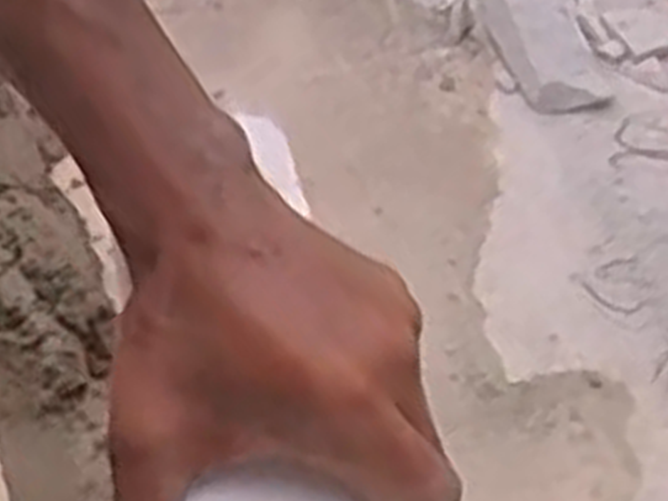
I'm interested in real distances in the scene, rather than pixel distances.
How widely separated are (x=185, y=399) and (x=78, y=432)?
47.3 centimetres

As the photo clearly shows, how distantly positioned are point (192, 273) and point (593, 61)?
881mm

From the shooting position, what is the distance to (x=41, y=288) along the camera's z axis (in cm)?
95.1

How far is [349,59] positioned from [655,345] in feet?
1.33

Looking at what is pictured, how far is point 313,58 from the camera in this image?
1.25 meters

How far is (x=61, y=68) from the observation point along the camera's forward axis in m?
0.44

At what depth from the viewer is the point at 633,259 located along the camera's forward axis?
1093 mm

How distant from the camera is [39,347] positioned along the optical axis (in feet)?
3.06

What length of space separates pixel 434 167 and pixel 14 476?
17.59 inches

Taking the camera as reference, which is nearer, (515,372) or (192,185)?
(192,185)

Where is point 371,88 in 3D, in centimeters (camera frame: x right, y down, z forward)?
(3.4, -14.9, 122.5)

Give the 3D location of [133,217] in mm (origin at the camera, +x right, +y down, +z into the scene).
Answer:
(-65, -11, 439)

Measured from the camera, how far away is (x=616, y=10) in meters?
1.30

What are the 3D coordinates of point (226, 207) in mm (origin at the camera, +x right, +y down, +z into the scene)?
(-35, -14, 441)

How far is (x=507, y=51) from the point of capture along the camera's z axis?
4.081 ft

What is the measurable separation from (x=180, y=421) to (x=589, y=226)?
74.3 centimetres

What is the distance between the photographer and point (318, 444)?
1.389 feet

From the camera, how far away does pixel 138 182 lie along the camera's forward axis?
436 millimetres

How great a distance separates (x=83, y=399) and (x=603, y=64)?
0.60m
